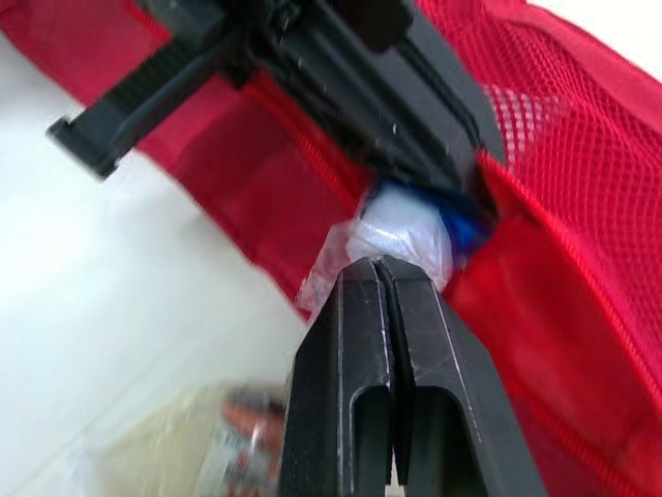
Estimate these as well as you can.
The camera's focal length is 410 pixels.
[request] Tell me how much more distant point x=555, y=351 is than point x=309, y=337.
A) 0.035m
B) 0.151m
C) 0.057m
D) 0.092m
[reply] A
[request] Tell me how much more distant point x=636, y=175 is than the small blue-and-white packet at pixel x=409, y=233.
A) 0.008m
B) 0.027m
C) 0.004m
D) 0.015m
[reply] B
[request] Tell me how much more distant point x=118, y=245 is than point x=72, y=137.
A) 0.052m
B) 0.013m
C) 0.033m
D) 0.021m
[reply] C
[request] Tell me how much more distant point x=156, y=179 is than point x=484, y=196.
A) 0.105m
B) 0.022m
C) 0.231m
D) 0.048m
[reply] B
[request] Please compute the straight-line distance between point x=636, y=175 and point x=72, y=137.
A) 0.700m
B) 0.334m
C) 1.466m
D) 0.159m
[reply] D
